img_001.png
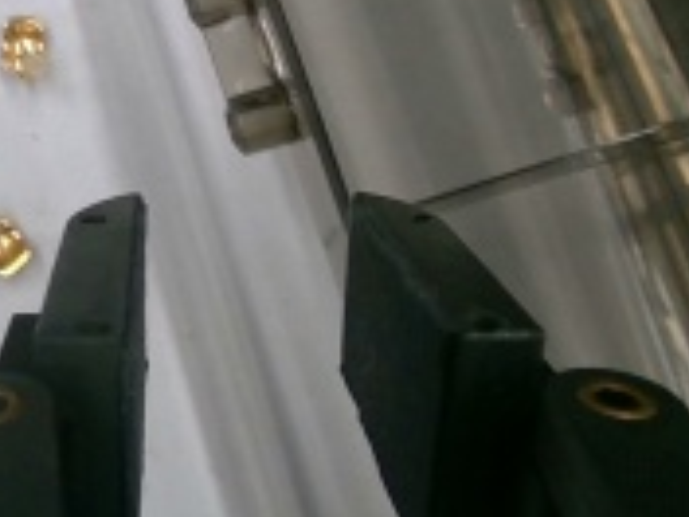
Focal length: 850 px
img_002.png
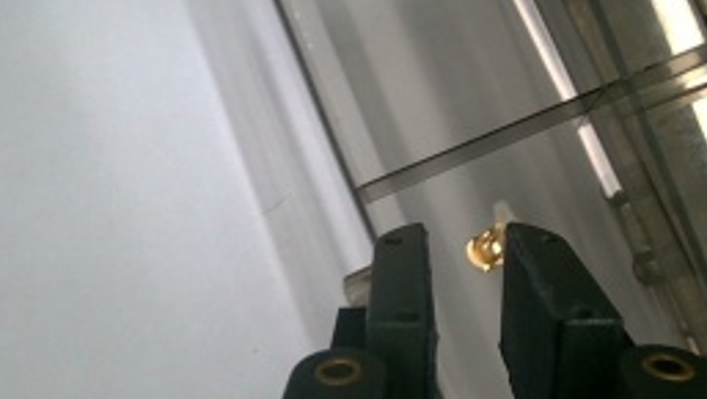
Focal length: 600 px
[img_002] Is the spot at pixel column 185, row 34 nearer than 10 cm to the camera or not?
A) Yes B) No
B)
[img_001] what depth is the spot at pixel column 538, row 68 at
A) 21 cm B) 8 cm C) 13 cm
A)
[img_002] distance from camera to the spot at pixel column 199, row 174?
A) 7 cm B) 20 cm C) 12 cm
B)
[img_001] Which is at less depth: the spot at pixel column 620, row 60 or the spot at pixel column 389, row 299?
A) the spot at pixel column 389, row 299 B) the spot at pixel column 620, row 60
A)
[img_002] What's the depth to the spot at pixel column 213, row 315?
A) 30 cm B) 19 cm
B)
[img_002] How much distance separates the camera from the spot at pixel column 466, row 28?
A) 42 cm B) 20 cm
B)
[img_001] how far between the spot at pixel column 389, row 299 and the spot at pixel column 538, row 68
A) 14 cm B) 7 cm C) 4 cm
A)
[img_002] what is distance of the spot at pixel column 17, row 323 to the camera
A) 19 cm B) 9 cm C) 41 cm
A)
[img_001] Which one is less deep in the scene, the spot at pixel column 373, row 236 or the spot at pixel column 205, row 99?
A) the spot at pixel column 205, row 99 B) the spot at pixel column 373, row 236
B)
